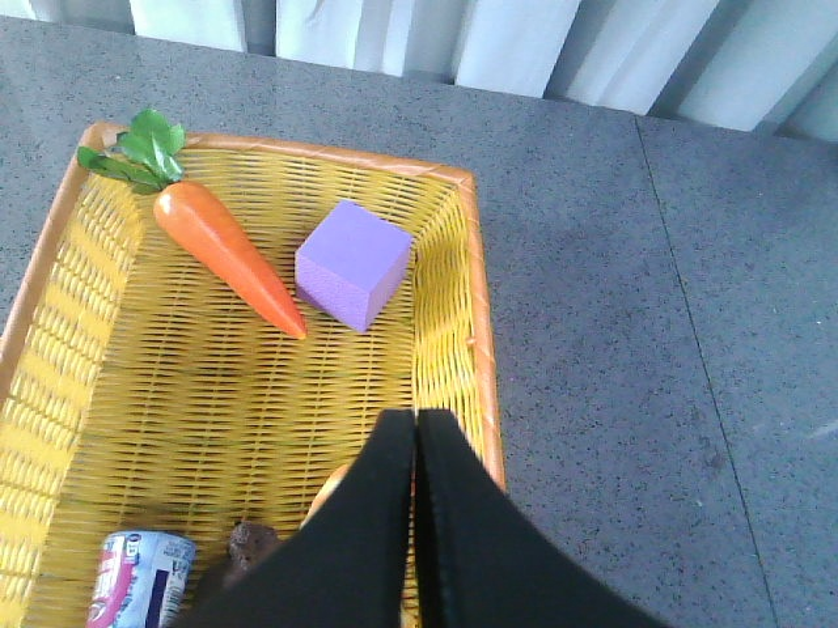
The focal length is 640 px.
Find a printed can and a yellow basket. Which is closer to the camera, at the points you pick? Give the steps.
Printed can: pixel (138, 578), depth ≈ 32.8 cm
Yellow basket: pixel (479, 327), depth ≈ 43.5 cm
Depths: 32.8 < 43.5
Closer to the camera: printed can
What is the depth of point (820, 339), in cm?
58.0
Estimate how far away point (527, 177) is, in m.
0.61
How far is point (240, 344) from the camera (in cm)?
45.6
